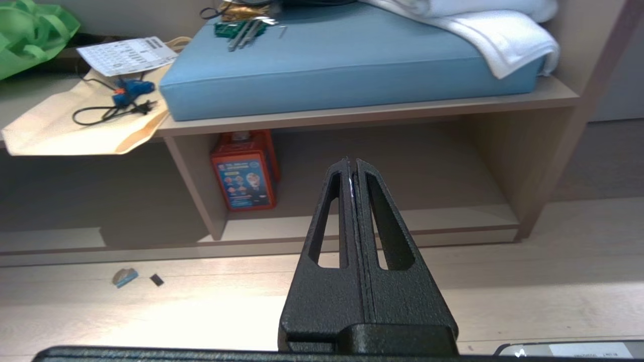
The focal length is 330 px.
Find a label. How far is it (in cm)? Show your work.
Location: (242, 176)
Endpoints: (224, 188), (265, 178)
Size in the image = sqrt((265 - 224)**2 + (188 - 178)**2) = 42 px
Actual size ~ 11.7 cm
Distance = focal length * actual size / size in the image = 330 * 11.7 / 42 = 91.9 cm
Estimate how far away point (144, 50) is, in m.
0.894
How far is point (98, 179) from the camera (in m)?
1.088
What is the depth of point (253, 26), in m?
0.714
